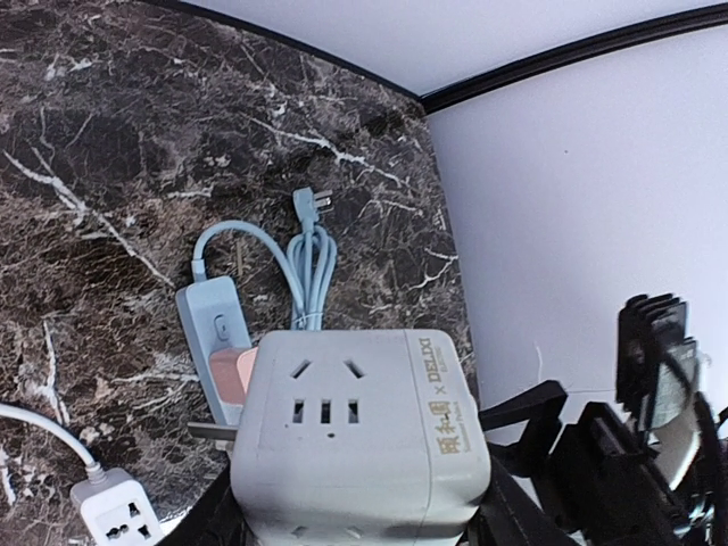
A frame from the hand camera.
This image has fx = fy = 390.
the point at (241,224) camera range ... 29.6 cm
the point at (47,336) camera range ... 20.2 cm
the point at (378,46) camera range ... 51.9 cm
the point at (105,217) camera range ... 24.6 cm
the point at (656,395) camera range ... 11.7 cm
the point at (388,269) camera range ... 51.0 cm
